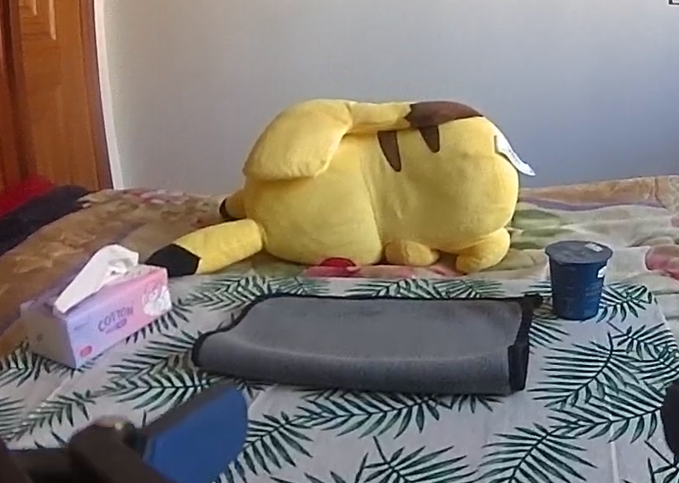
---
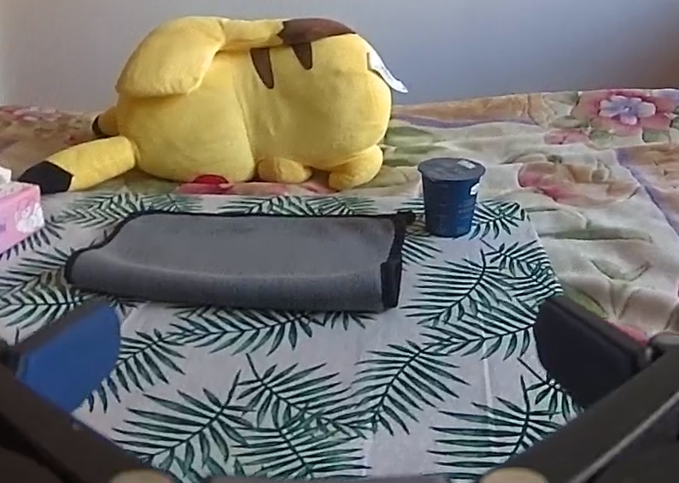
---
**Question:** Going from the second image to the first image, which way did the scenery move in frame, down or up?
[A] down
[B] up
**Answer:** [A]

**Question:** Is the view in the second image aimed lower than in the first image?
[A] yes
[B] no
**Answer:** [A]

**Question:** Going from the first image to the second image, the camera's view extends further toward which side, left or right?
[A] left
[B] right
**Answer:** [B]

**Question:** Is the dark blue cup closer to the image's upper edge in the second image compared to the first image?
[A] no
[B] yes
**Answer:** [B]

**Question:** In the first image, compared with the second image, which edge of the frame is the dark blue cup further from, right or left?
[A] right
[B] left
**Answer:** [B]

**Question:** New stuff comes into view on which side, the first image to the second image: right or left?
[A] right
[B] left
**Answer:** [A]

